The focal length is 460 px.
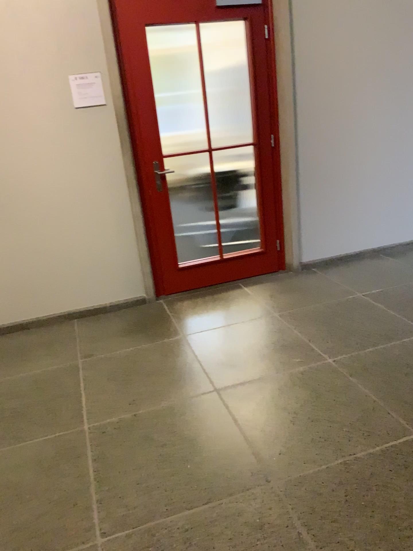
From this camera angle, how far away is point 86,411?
2338 millimetres

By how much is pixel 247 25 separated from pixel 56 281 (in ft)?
7.72

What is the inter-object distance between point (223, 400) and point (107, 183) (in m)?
1.83

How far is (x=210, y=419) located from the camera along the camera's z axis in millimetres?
2182

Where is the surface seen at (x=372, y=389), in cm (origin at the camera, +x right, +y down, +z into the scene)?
(83, 60, 227)

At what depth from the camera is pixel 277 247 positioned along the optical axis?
13.0 ft

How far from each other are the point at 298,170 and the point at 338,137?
1.39 ft

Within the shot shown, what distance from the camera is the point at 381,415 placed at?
2.07m

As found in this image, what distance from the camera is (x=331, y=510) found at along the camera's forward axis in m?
1.63

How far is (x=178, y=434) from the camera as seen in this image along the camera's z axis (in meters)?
2.10

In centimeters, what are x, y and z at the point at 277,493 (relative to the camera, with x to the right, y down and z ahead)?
(27, 84, 173)

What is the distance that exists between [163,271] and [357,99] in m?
2.11

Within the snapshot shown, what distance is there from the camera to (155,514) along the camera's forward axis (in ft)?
5.56

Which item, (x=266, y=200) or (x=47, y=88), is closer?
(x=47, y=88)

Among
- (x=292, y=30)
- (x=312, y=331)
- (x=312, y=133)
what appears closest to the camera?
(x=312, y=331)

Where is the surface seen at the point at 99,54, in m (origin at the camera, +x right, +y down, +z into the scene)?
(-0.71, -1.44, 3.06)

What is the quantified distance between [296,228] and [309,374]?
1.73m

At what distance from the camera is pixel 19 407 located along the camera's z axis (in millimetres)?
2426

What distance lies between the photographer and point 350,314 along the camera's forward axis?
3070 mm

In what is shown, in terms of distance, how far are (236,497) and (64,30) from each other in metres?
2.90

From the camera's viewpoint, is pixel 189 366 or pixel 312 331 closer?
pixel 189 366

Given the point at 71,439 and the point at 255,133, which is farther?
the point at 255,133

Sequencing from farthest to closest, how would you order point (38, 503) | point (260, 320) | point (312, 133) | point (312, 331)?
point (312, 133) > point (260, 320) > point (312, 331) > point (38, 503)
